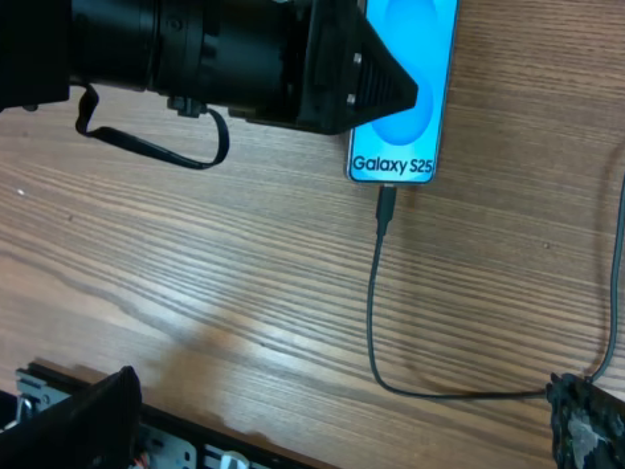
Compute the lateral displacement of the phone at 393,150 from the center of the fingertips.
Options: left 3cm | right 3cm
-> right 3cm
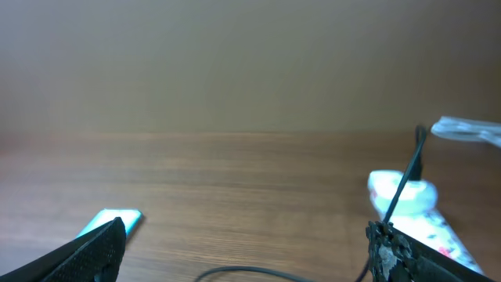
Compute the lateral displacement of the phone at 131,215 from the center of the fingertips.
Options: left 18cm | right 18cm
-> left 18cm
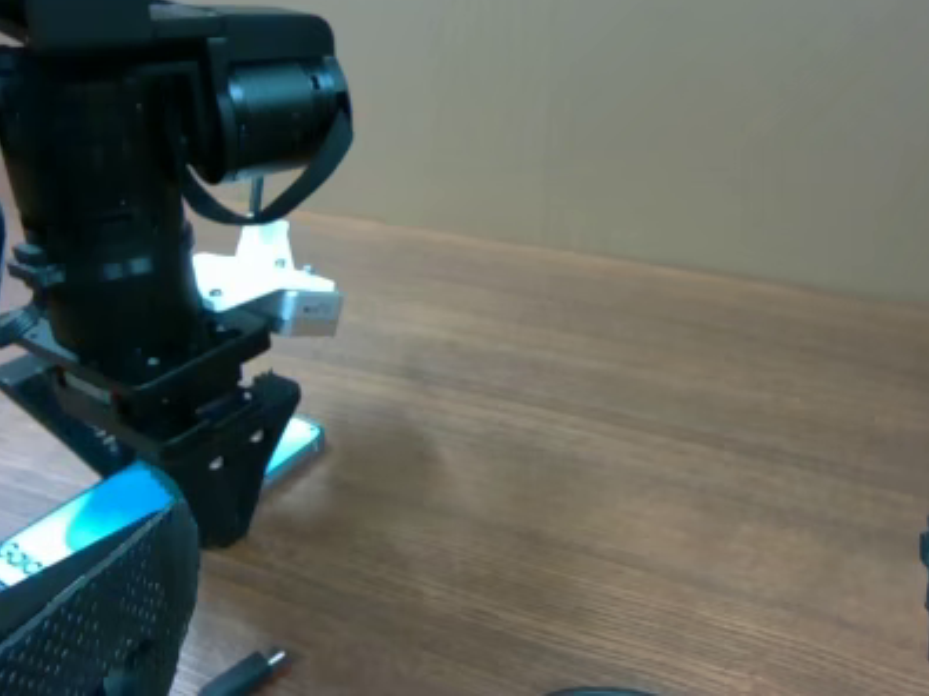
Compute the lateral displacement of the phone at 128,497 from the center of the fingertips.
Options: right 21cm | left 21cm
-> left 21cm
